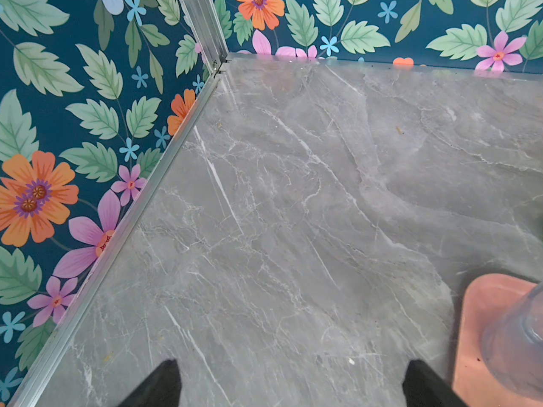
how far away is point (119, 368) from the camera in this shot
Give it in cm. The depth is 30.6 cm.
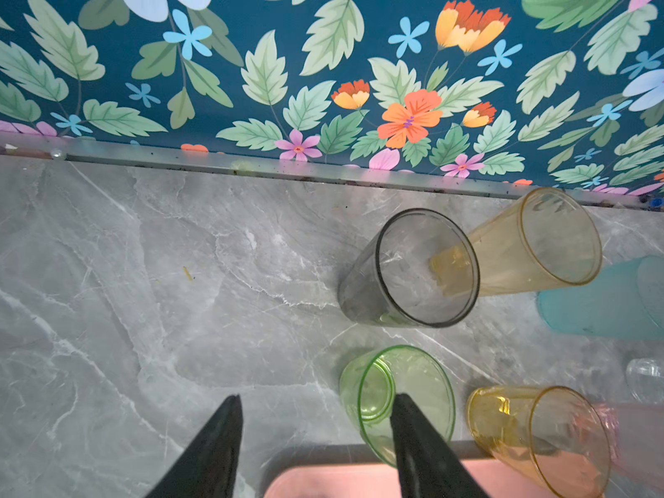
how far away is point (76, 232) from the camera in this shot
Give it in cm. The depth is 27.7 cm.
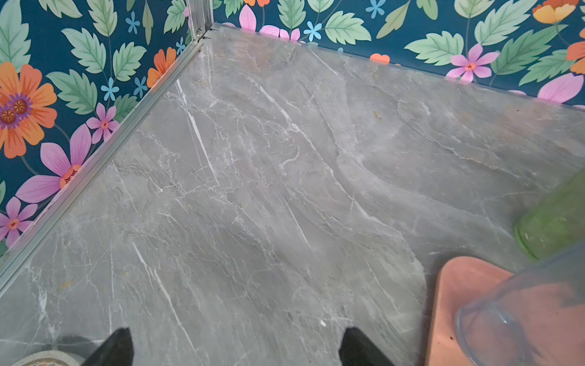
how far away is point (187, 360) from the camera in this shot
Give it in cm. The depth is 22.2 cm.
